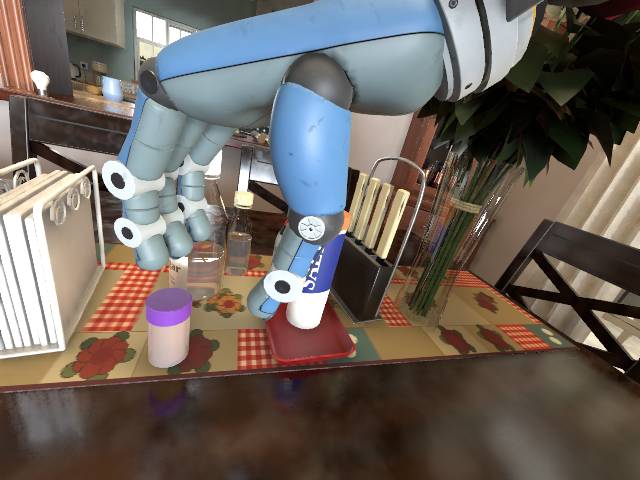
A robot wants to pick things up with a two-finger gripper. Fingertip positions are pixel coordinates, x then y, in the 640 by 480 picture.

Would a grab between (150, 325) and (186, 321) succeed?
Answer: No

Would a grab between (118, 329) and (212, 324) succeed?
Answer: Yes

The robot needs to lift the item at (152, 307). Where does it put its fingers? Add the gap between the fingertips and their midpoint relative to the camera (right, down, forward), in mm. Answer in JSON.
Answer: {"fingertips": [[132, 328], [201, 319]], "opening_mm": 61, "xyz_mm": [-154, 85, 262]}

